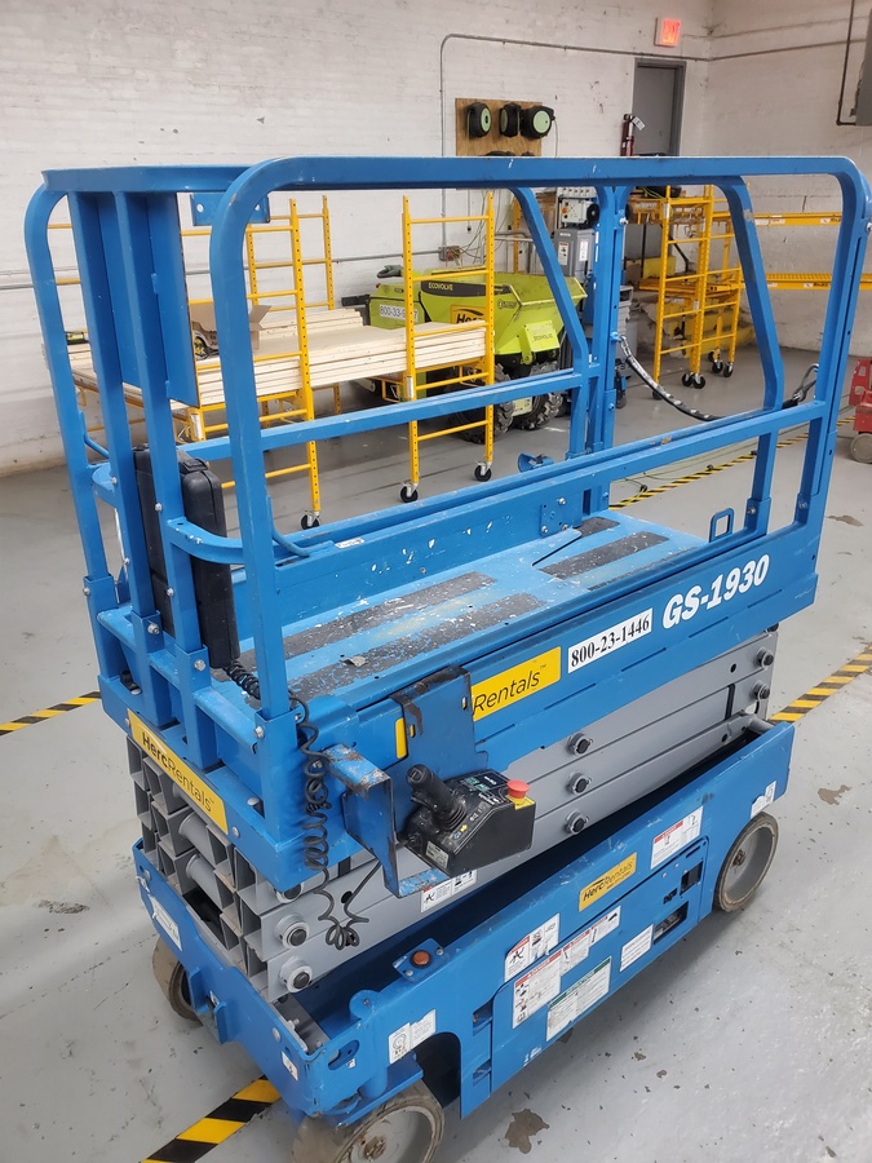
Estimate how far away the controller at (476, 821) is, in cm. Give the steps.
Edges: (404, 826), (534, 826)
Real span ≈ 21.9 cm
Span in pixels = 534 - 404 = 130 px
Focal length ≈ 870 px
Distance from the camera = focal length * real span / span in pixels = 870 * 21.9 / 130 = 146.6 cm
